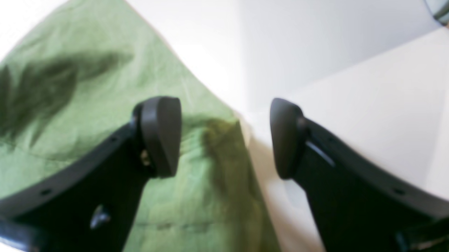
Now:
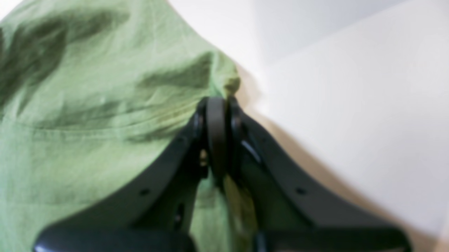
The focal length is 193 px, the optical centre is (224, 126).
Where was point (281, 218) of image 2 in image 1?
on the gripper
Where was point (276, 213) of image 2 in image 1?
on the gripper
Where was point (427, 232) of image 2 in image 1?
out of view
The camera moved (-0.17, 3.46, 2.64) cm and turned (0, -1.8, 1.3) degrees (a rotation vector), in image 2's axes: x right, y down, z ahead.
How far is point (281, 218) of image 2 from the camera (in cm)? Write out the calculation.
In image 1: it moves with the camera, so can't triangulate
Estimated depth ≈ 6.2 cm
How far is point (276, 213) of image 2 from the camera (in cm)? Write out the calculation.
In image 1: it moves with the camera, so can't triangulate
Estimated depth ≈ 6.6 cm
